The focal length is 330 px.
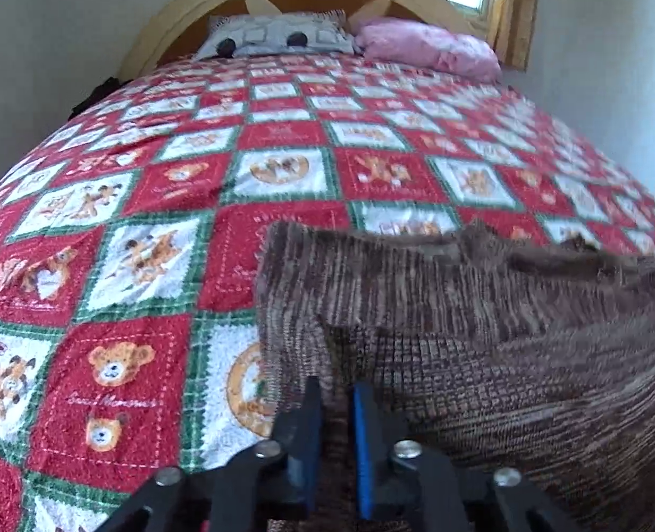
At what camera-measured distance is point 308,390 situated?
10.4cm

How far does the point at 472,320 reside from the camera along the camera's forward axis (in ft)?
0.482

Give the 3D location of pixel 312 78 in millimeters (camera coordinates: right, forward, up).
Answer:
(-33, 587, 385)

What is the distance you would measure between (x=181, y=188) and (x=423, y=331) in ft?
0.670

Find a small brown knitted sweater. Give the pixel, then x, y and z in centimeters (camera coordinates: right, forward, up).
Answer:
[534,356], at (10.2, 13.2, -4.2)

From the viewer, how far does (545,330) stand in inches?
5.67

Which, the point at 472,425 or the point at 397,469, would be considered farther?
the point at 472,425

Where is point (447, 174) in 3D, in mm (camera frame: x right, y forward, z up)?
(109, 277, 87)

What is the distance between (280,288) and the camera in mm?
153

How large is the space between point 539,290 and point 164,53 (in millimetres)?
1544

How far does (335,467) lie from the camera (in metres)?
0.093

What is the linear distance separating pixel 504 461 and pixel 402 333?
71mm

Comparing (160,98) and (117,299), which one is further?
(160,98)

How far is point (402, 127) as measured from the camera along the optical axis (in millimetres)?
368

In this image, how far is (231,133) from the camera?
0.319 m

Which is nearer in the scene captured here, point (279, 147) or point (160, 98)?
point (279, 147)

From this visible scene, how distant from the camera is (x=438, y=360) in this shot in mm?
129

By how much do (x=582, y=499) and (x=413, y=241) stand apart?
0.162 metres
